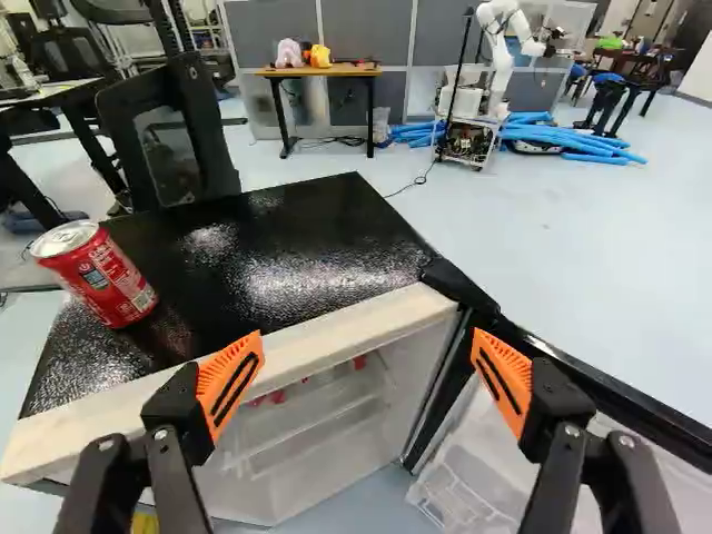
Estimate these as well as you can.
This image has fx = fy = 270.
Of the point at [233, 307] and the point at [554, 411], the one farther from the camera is the point at [233, 307].
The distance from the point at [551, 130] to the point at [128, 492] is 3628 mm.
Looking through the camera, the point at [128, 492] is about 99 mm away.
